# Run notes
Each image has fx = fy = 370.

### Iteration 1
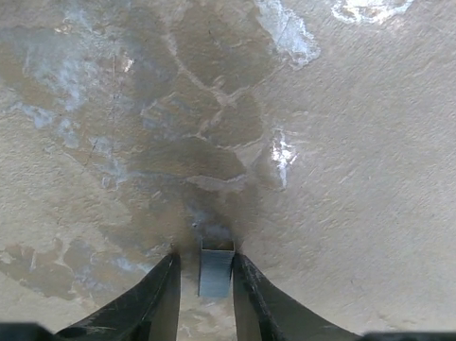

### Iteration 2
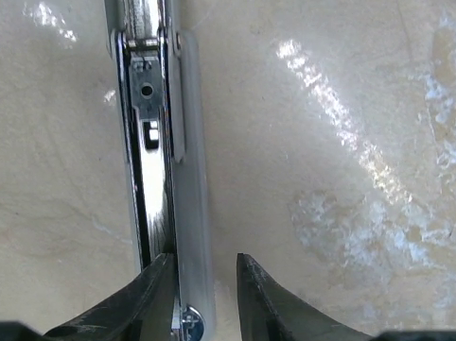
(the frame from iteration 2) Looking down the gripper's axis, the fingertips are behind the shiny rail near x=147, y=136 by 3 cm.
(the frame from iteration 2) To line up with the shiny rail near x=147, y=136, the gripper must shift left.
